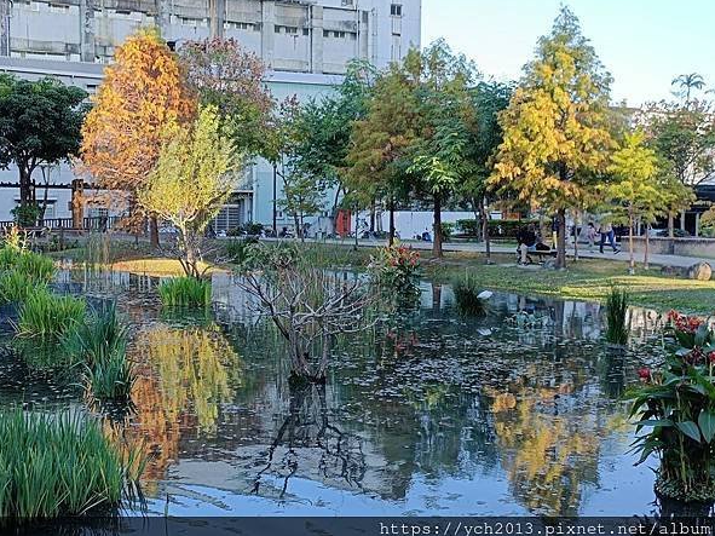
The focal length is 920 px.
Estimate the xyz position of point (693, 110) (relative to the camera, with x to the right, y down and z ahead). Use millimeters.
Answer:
(14970, -7000, 40921)

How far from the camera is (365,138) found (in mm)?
29206

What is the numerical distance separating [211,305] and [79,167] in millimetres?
16136

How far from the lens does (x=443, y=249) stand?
35.3 meters

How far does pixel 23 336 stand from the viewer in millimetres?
11911

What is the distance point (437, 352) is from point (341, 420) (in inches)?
154

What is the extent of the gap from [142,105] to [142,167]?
6.59ft

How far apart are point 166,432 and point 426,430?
6.91 ft

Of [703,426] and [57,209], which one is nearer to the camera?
[703,426]

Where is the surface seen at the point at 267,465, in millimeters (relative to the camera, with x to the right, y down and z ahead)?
(-638, 1406, 6549)

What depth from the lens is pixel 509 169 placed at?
24411 millimetres

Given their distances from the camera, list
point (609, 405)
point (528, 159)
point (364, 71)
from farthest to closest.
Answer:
point (364, 71), point (528, 159), point (609, 405)

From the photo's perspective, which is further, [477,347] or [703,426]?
[477,347]

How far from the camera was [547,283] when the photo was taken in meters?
21.9

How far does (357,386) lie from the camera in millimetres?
9327

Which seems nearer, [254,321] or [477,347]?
[477,347]

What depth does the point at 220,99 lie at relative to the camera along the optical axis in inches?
1273

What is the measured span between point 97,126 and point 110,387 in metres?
22.4

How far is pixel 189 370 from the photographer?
33.2ft

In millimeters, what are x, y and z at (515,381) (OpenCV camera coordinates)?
(1673, 1201, 9703)

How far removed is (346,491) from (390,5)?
66070 mm

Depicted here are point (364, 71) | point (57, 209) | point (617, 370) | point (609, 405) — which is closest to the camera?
point (609, 405)

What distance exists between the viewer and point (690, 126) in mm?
39545
